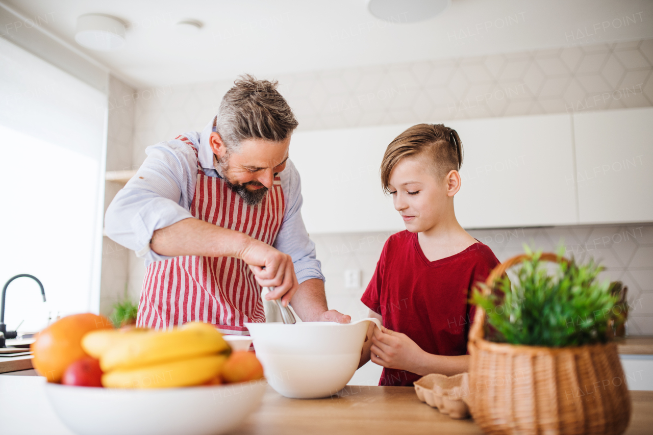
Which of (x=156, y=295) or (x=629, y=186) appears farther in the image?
(x=629, y=186)

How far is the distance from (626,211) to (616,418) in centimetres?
213

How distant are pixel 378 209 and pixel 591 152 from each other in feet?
3.65

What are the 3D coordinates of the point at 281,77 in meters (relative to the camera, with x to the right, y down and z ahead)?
(-0.30, -0.95, 3.05)

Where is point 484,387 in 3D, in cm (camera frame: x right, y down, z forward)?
(18, 20, 53)

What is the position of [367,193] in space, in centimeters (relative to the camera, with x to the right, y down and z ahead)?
(22, -14, 250)

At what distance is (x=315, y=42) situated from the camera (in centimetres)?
264

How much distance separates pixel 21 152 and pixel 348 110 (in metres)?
1.84

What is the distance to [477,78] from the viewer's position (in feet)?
9.10

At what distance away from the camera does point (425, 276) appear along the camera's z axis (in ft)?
4.06

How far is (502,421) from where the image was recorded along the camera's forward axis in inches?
20.0

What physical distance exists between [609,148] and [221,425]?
95.5 inches

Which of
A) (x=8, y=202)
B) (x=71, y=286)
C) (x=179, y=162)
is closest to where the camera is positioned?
(x=179, y=162)

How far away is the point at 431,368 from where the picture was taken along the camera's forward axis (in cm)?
94

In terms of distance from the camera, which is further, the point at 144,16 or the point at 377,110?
the point at 377,110

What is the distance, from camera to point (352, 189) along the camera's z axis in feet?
8.24

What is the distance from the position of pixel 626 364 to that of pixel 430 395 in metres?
1.86

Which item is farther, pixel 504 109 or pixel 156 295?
pixel 504 109

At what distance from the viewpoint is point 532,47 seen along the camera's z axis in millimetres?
2707

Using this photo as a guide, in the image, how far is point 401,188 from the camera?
1268mm

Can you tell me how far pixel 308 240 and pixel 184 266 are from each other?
0.39 meters

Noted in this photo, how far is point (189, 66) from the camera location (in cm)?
292

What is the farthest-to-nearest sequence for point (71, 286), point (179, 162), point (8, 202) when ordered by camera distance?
point (71, 286)
point (8, 202)
point (179, 162)
